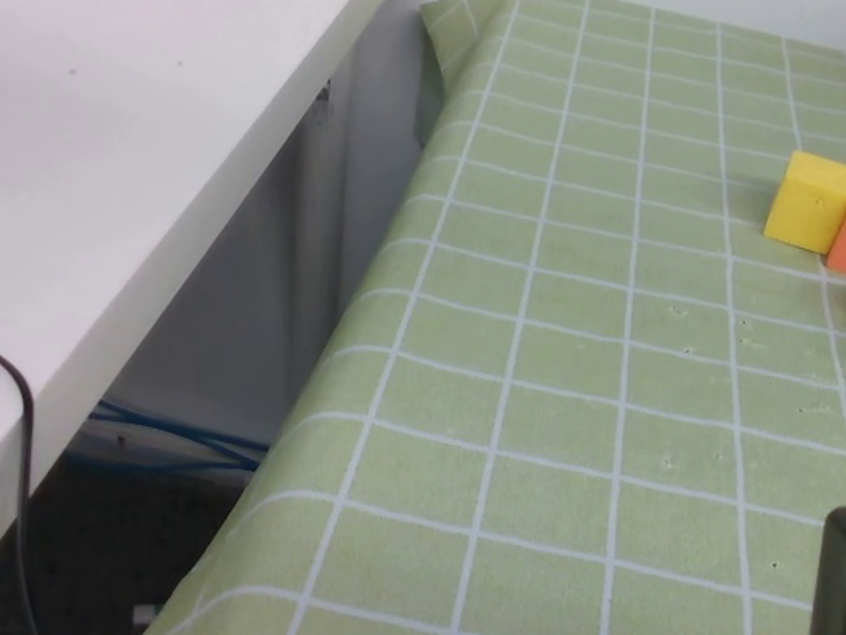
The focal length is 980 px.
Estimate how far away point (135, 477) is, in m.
1.26
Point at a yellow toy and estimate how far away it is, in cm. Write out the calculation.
Location: (815, 194)
Edges: (797, 246), (826, 160)
Size in pixels = √((826 - 797)² + (246 - 160)²) = 91 px
Actual size ≈ 4.6 cm
Distance from the camera = focal length × actual size / size in pixels = 980 × 4.6 / 91 = 49.5 cm
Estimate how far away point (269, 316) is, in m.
0.92
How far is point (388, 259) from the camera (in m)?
0.46
